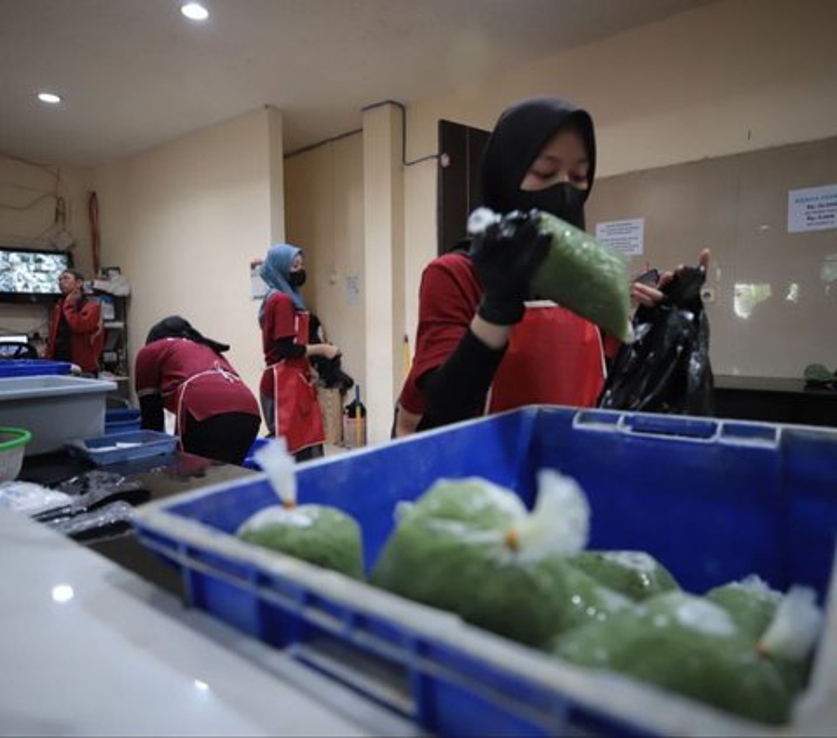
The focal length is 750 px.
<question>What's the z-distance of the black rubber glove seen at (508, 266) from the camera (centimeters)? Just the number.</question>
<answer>116.3</answer>
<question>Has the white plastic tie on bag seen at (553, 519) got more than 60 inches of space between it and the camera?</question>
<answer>No</answer>
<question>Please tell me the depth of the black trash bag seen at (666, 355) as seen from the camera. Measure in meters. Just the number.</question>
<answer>1.529</answer>
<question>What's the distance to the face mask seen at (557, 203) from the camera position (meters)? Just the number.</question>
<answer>1.506</answer>
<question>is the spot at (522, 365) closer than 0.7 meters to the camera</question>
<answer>No</answer>
